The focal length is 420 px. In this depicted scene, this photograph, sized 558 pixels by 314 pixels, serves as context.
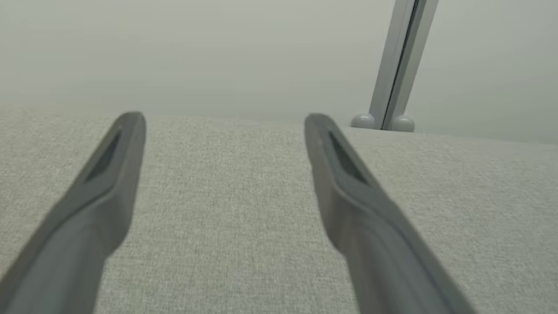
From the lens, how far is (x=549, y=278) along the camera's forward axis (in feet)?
0.933

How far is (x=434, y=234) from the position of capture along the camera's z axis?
304 millimetres

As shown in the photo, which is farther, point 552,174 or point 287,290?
point 552,174

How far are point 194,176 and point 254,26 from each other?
0.386m

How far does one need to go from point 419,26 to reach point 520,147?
29.2 cm

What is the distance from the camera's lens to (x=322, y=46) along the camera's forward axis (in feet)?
2.191

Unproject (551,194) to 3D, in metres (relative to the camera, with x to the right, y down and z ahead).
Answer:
(0.224, 0.030, 0.370)

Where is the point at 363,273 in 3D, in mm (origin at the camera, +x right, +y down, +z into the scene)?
(14, 20, 76)

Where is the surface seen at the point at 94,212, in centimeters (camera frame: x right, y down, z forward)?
(-3.4, 1.0, 7.6)

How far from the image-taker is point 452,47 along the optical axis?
2.243ft

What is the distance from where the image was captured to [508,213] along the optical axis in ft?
1.102

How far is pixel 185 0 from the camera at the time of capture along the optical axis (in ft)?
2.017

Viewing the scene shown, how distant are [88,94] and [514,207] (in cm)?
64.3

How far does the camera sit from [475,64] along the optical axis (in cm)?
70.2

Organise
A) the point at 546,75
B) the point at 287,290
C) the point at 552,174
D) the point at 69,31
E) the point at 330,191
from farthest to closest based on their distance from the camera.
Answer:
the point at 546,75
the point at 69,31
the point at 552,174
the point at 287,290
the point at 330,191

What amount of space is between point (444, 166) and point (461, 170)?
1.4cm

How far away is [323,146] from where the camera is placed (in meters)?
0.094

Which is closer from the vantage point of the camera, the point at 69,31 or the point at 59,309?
the point at 59,309

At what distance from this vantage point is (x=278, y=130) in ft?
1.349

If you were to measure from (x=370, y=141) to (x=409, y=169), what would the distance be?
5.9 centimetres

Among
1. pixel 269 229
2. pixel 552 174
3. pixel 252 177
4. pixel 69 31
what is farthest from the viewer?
pixel 69 31

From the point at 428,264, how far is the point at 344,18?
24.51 inches

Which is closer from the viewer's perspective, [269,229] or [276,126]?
[269,229]
